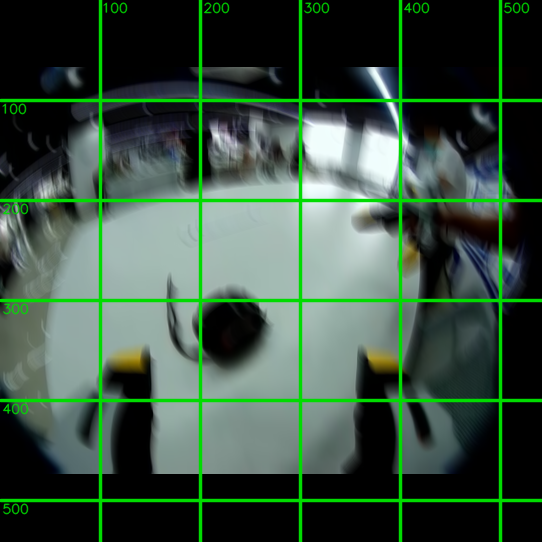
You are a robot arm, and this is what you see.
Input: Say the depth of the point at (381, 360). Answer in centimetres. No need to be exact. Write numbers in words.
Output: eight centimetres
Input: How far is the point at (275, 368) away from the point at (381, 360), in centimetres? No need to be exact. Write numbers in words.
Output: eighteen centimetres
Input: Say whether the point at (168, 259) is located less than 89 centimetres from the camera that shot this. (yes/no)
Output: yes
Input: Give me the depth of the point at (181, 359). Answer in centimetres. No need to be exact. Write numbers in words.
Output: twenty-two centimetres
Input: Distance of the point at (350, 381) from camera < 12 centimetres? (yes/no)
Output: no
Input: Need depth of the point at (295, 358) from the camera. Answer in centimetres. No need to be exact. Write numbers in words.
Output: twenty-five centimetres
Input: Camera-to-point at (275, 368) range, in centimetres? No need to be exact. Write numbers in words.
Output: twenty-three centimetres
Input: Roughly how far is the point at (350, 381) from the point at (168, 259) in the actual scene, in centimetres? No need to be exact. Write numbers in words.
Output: forty-five centimetres
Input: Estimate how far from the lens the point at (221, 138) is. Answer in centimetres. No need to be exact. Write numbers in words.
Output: four hundred eighteen centimetres
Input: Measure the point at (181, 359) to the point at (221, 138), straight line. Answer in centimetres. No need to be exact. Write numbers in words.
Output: five hundred ninety-four centimetres
